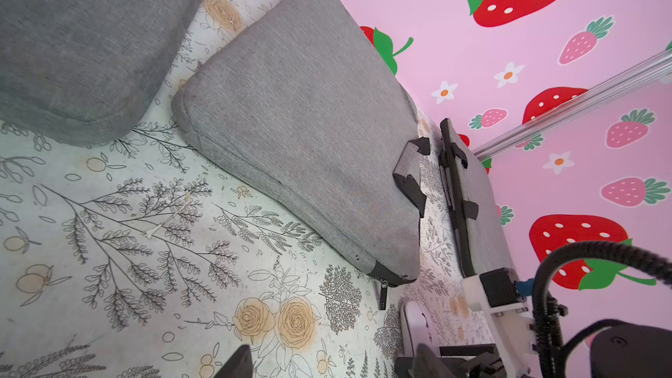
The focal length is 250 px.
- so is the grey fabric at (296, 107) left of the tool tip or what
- Yes.
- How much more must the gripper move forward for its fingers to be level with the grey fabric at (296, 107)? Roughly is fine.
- About 21 centimetres.
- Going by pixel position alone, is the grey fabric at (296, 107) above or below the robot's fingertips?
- Above.
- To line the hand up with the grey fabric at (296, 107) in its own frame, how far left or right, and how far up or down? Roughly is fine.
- Left 4 centimetres, up 6 centimetres.
